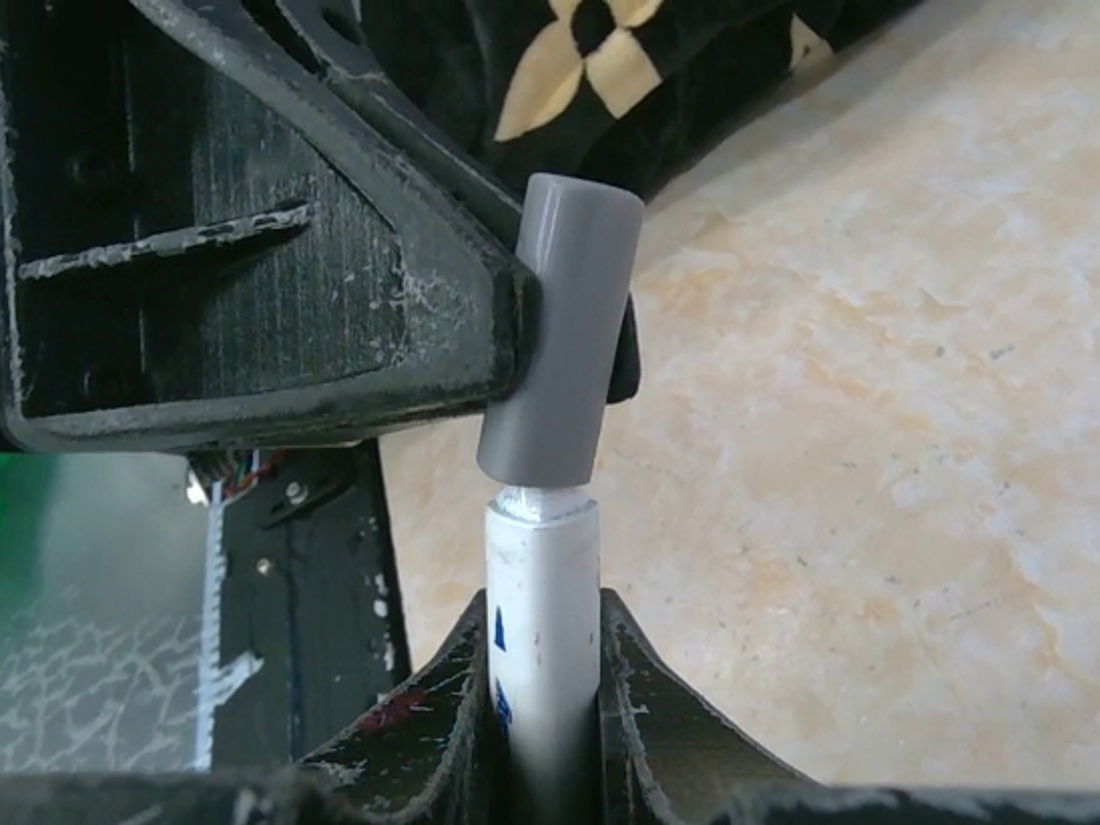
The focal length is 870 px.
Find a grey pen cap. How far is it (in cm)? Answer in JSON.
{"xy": [581, 225], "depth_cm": 8.4}
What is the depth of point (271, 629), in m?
0.487
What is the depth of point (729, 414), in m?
0.426
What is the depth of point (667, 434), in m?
0.439
